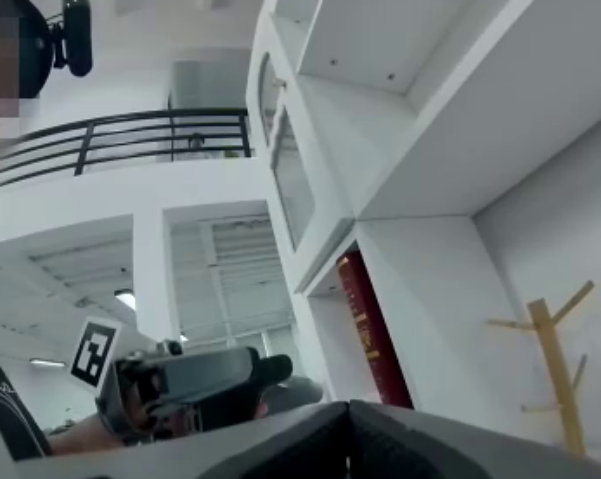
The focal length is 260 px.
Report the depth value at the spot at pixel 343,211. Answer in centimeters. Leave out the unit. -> 31.2
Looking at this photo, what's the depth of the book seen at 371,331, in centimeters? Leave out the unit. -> 29.5
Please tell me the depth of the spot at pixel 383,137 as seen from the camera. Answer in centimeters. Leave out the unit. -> 40.8
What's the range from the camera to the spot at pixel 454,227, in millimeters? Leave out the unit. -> 350
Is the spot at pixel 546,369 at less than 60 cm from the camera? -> Yes
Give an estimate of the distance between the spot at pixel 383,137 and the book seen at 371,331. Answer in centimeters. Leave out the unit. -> 30.8
